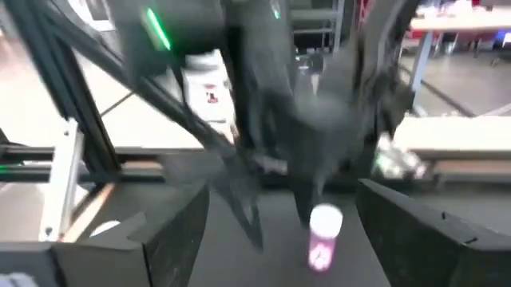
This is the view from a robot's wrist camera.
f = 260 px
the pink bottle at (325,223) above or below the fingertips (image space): below
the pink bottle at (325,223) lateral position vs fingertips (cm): 4.8 to the right
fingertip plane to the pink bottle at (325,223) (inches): 3.5
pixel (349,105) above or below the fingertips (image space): above
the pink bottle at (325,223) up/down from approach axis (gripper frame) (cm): 8.6 down
